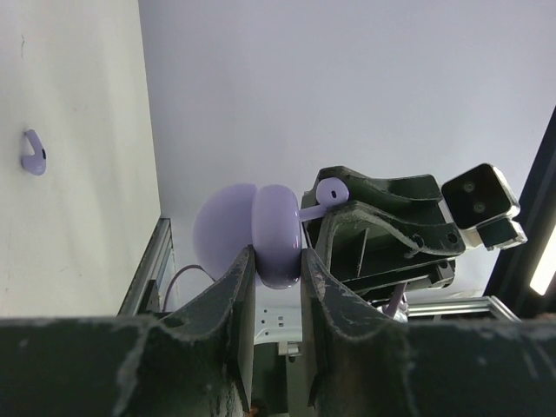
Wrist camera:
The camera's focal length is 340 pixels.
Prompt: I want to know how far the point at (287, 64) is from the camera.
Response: 26.5 inches

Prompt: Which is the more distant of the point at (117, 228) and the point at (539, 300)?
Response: the point at (539, 300)

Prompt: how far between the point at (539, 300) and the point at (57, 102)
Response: 108.8 inches

